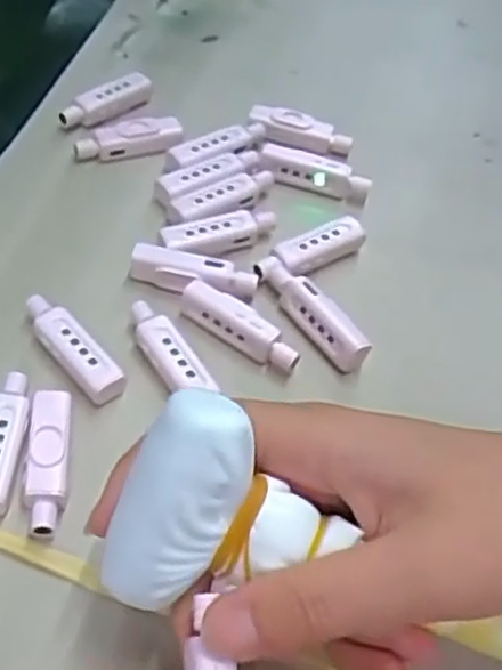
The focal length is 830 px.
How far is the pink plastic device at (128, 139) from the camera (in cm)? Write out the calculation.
Opposite edges: (74, 148), (183, 129)
True size ≈ 5.7 cm
Size in pixels = √((183 − 74)² + (148 − 129)²) = 111 px
Distance from the camera = focal length × true size ÷ size in pixels = 830 × 5.7 ÷ 111 = 42.6 cm
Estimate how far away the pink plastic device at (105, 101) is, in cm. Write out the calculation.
Opposite edges: (59, 120), (152, 83)
True size ≈ 5.4 cm
Size in pixels = √((152 − 59)² + (120 − 83)²) = 100 px
Distance from the camera = focal length × true size ÷ size in pixels = 830 × 5.4 ÷ 100 = 44.8 cm
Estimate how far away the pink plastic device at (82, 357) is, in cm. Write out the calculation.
Opposite edges: (29, 297), (117, 396)
True size ≈ 5.4 cm
Size in pixels = √((117 − 29)² + (396 − 297)²) = 132 px
Distance from the camera = focal length × true size ÷ size in pixels = 830 × 5.4 ÷ 132 = 34.0 cm
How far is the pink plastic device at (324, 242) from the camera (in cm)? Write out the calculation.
Opposite edges: (282, 263), (363, 228)
True size ≈ 4.1 cm
Size in pixels = √((363 − 282)² + (263 − 228)²) = 88 px
Distance from the camera = focal length × true size ÷ size in pixels = 830 × 4.1 ÷ 88 = 38.7 cm
